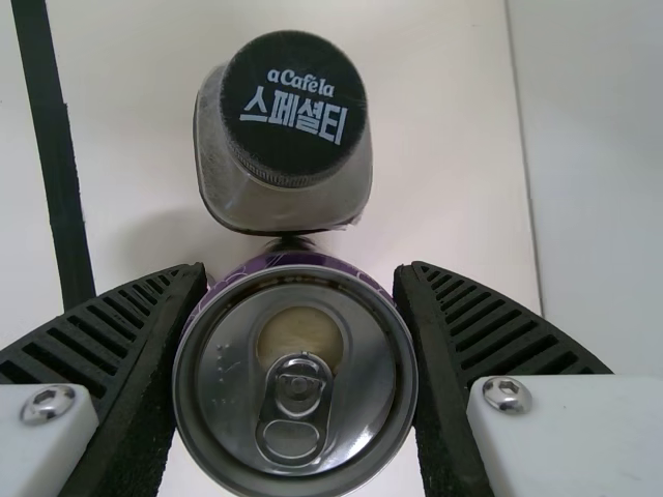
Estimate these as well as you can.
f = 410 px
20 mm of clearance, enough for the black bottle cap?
No
